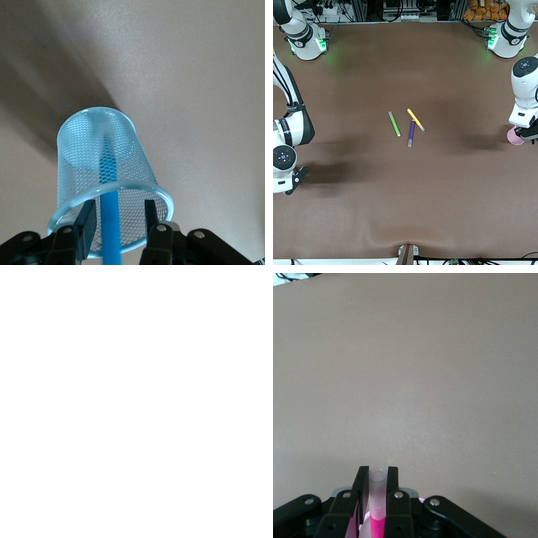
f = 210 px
- depth of the pink marker at (377, 505)
(in mm)
- 149 millimetres.
- depth of the surface at (409, 384)
(in mm)
- 370 millimetres.
- depth of the surface at (469, 454)
(in mm)
- 309 millimetres.
- depth of the surface at (444, 504)
(in mm)
- 109 millimetres.
- depth of the surface at (468, 290)
(in mm)
- 378 millimetres.
